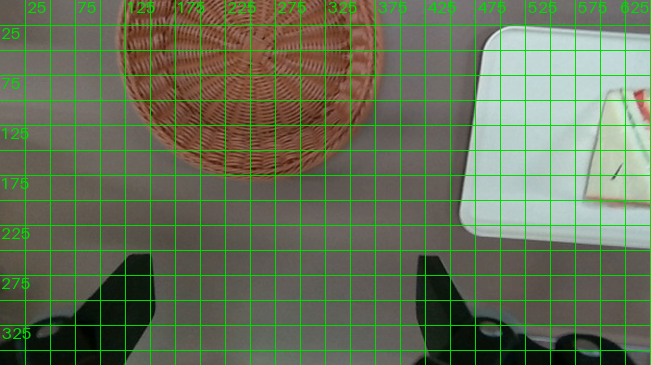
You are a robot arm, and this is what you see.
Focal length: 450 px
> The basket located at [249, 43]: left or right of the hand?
left
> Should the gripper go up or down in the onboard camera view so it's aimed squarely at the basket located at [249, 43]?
up
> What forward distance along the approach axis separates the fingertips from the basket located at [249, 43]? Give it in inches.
14.9 inches
